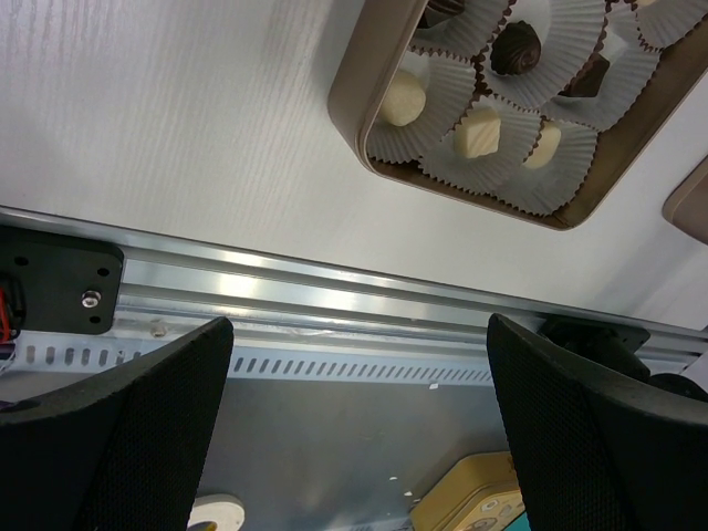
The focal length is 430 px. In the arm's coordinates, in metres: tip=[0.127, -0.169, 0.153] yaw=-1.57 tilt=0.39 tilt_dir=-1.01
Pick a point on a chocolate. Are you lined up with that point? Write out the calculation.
Chocolate: at (517, 44)
Going straight down, the gripper lands at: (277, 153)
Offset right in the picture ≈ 0.142 m
Offset up in the picture ≈ 0.054 m
Picture right, in the arm's axes = (cos(yaw), sin(yaw)) = (cos(-1.57), sin(-1.57)) = (0.001, -1.000)
Picture up, in the arm's axes = (-sin(yaw), cos(yaw)) = (1.000, 0.001)
Move = offset right × picture right + offset up × picture up = 0.142 × (0.001, -1.000) + 0.054 × (1.000, 0.001) = (0.054, -0.142) m
Target = tip + move = (0.127, -0.169) + (0.054, -0.142) = (0.181, -0.311) m
Distance to move = √(0.054² + (-0.142)²) = 0.152 m
Lined up (within 0.02 m)? 0.152 ≥ 0.02, so no
